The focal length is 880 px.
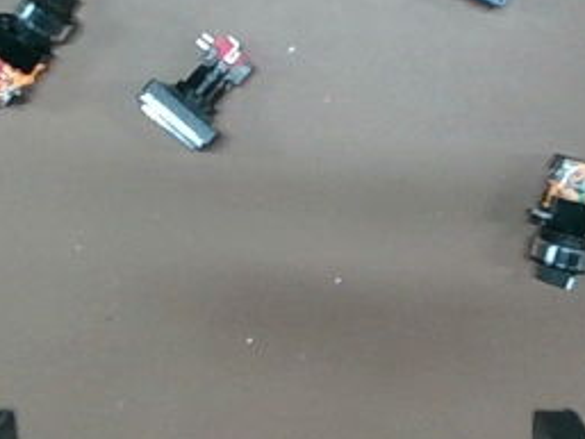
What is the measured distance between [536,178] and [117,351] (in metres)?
0.282

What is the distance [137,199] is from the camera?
55.1 cm

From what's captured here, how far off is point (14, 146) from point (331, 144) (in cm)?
19.6

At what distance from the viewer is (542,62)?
1.698ft

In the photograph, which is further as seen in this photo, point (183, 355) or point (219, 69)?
point (183, 355)

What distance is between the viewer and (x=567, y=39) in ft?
1.686

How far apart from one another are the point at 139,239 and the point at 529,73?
25.9cm

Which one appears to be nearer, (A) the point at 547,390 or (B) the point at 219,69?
(B) the point at 219,69

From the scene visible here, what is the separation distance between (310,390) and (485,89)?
0.710ft

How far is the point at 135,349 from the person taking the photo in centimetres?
57.0

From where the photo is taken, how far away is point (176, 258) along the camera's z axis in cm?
55.6

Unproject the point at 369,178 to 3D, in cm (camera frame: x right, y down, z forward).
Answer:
(4.8, -2.6, 53.8)

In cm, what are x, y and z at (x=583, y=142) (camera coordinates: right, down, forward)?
(17.7, -4.7, 52.5)

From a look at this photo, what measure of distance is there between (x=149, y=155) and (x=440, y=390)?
0.233 metres

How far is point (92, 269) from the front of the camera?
22.11 inches

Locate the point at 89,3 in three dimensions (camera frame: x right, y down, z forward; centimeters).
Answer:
(-12.3, -13.2, 52.9)

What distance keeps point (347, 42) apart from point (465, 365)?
21.4cm

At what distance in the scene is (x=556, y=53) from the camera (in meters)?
0.516

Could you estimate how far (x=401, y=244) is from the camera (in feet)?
1.788

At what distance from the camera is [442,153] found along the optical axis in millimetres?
533
